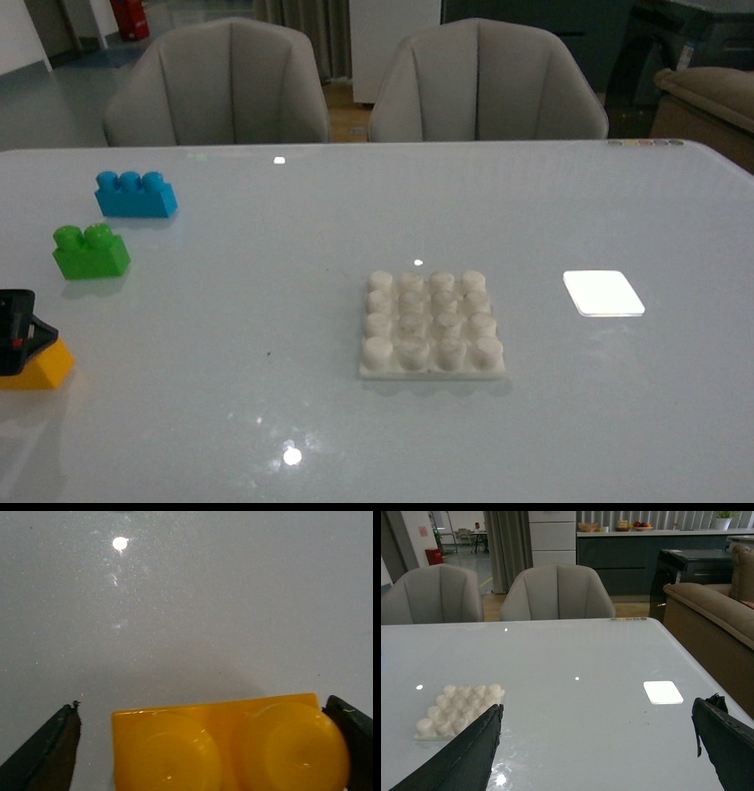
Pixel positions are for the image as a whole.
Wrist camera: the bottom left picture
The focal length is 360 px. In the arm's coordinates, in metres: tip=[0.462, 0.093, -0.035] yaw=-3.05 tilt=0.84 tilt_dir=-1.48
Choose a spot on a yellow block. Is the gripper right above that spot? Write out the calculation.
Yellow block: at (226, 757)
Where the gripper would land: (189, 698)
Offset right in the picture ≈ 0.009 m
Offset up in the picture ≈ -0.016 m
Picture right, in the arm's axes = (cos(yaw), sin(yaw)) = (cos(-3.05), sin(-3.05)) = (-0.996, -0.091)
Picture up, in the arm's axes = (-sin(yaw), cos(yaw)) = (0.091, -0.996)
Move = offset right × picture right + offset up × picture up = 0.009 × (-0.996, -0.091) + (-0.016) × (0.091, -0.996) = (-0.010, 0.015) m
Goal = tip + move = (0.462, 0.093) + (-0.010, 0.015) = (0.452, 0.108) m
Length of the move = √((-0.010)² + 0.015²) = 0.018 m
Lined up (within 0.02 m)? 0.018 < 0.02, so yes
